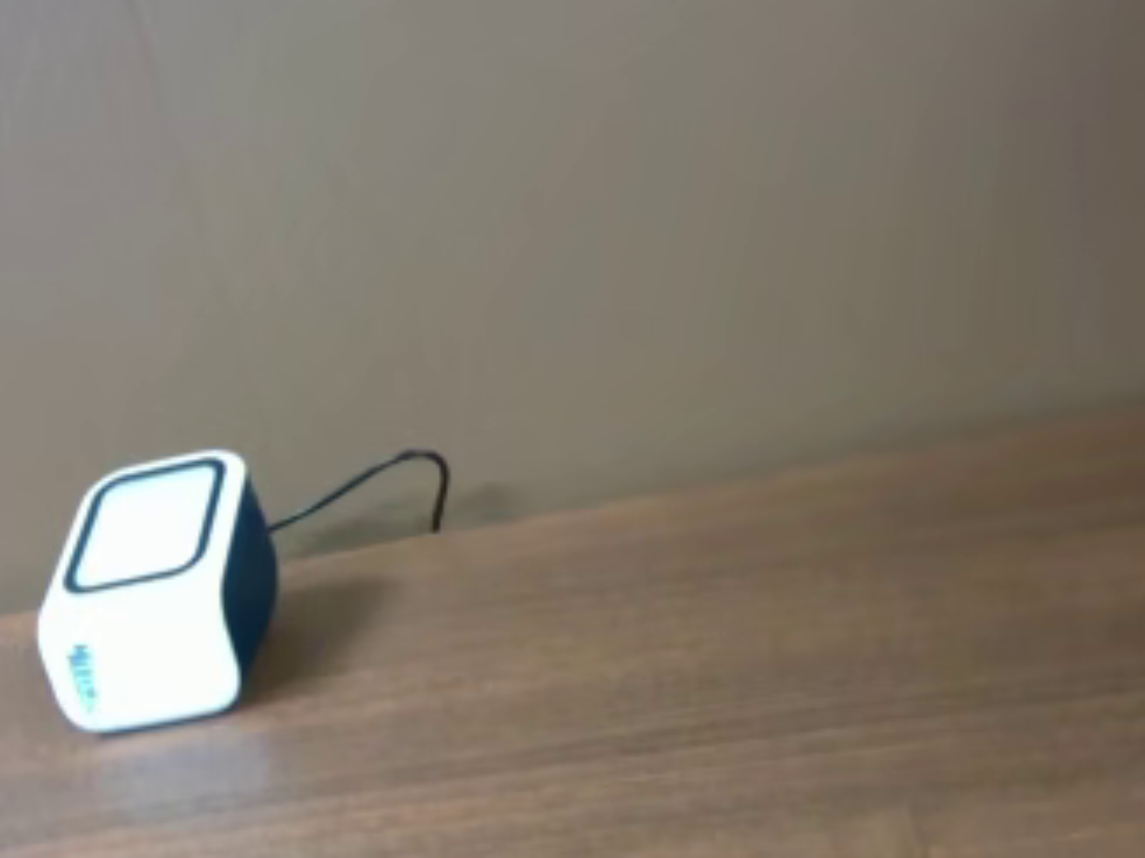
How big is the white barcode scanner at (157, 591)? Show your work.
True span ≈ 10.8 cm
Endpoints: (39, 614), (273, 570)
Span in pixels = √((273 − 39)² + (614 − 570)²) = 238 px
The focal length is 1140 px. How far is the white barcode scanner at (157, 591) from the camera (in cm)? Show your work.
Distance = focal length × true span / span in pixels = 1140 × 10.8 / 238 = 51.7 cm
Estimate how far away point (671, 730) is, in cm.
43.5
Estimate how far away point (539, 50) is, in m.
0.555
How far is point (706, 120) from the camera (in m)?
0.568
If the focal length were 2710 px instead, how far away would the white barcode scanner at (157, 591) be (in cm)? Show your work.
Distance = focal length × true span / span in pixels = 2710 × 10.8 / 238 = 123.0 cm
